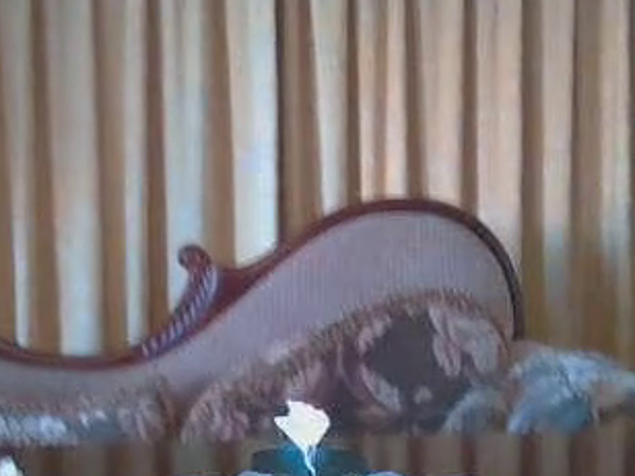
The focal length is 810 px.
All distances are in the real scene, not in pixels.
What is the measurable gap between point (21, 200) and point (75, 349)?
48.1 centimetres

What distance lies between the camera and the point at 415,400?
5.536ft

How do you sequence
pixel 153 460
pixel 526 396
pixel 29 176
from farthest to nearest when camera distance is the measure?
pixel 29 176, pixel 526 396, pixel 153 460

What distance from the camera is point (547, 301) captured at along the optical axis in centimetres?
262.6

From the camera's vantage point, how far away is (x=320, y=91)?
2.541 metres

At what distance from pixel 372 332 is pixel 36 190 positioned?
1243mm

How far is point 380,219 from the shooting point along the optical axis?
6.538 feet

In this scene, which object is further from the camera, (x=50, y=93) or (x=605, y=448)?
(x=50, y=93)

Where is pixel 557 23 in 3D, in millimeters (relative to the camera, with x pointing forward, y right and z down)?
(2630, 754, -675)

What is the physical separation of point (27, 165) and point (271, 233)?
768 millimetres

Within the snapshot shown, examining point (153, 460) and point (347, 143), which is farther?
point (347, 143)

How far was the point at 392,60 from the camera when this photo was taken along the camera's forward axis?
2.577m

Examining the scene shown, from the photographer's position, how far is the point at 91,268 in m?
2.430

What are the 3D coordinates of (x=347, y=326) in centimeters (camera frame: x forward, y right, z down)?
(173.3, 6.3, 19.1)

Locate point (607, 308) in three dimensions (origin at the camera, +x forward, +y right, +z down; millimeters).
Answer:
(2644, 927, 228)

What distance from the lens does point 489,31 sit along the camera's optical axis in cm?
260.7

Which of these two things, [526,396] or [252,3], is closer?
[526,396]

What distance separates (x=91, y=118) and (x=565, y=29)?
4.954 ft

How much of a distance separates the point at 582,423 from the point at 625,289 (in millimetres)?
1622

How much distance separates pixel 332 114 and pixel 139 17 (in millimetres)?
660

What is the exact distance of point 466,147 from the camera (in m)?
2.606

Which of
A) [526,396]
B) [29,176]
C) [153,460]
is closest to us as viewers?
[153,460]

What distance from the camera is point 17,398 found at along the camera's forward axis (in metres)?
1.756
